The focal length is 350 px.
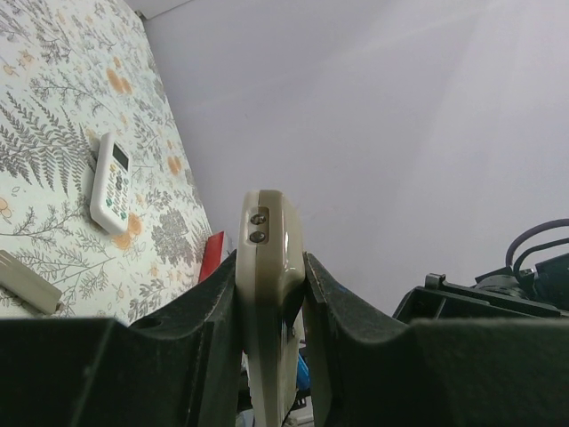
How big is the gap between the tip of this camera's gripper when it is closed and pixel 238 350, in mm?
46

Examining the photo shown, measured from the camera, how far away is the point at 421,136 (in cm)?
77.8

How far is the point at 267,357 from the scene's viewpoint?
0.12 m

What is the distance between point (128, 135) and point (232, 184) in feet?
1.08

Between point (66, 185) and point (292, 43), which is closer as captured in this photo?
point (66, 185)

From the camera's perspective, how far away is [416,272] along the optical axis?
0.79m

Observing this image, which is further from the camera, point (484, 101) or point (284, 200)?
point (484, 101)

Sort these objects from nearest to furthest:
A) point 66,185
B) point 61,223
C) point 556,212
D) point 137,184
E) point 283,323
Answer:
point 283,323 → point 61,223 → point 66,185 → point 137,184 → point 556,212

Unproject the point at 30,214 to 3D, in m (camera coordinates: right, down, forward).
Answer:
(-0.203, -0.002, 0.283)

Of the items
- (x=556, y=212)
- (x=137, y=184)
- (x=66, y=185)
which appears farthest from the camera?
(x=556, y=212)

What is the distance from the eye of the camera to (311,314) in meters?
0.10

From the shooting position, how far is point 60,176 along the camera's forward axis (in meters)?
0.34

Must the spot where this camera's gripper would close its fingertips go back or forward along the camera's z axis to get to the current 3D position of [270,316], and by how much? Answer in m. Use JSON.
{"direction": "back", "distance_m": 0.044}

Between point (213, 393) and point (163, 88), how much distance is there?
0.80 m

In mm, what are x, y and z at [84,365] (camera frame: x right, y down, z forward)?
(-18, 14, 32)

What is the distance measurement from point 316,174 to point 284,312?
0.71m

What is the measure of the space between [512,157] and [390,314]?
1.446 ft

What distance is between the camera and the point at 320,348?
0.259 feet

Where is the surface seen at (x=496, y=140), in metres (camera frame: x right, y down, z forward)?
(0.484, -0.169, 0.763)

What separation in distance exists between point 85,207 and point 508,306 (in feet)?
1.25

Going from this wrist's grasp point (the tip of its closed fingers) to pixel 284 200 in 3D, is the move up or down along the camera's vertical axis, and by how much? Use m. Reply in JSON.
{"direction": "up", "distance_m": 0.024}

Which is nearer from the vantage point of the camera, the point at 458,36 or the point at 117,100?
the point at 117,100

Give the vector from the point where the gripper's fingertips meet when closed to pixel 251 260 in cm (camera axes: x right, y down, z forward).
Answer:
(-0.6, -0.5, -4.6)

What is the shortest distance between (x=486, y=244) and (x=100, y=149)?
782 mm

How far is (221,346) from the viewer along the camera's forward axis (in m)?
0.08

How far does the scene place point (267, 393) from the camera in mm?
149

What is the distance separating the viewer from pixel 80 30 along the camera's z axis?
47.4 cm
